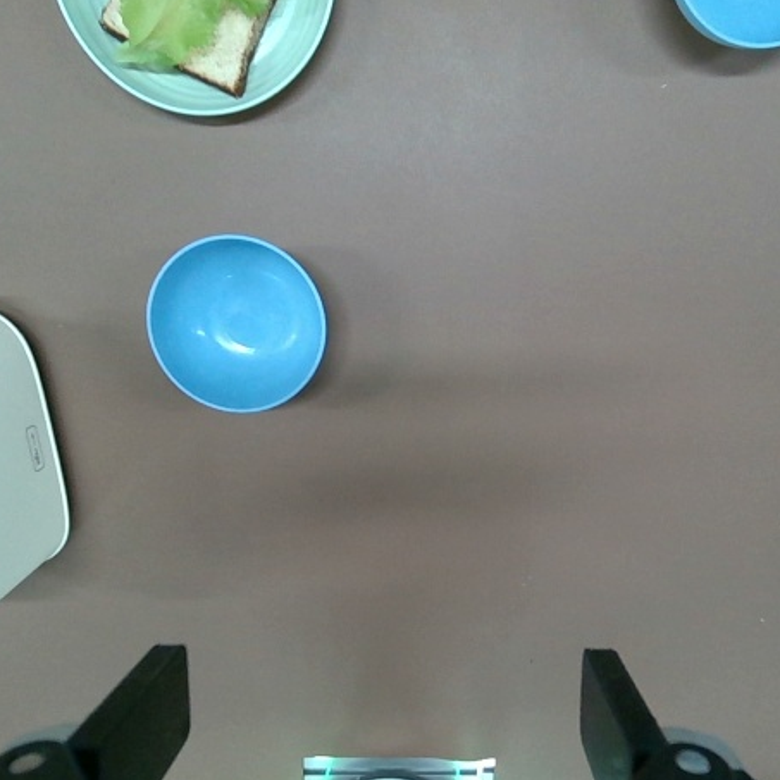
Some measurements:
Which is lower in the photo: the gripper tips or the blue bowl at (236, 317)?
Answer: the gripper tips
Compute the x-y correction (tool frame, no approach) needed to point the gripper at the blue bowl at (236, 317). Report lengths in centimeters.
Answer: 14.7 left and 10.4 up
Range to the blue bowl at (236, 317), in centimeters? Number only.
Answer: 53.9
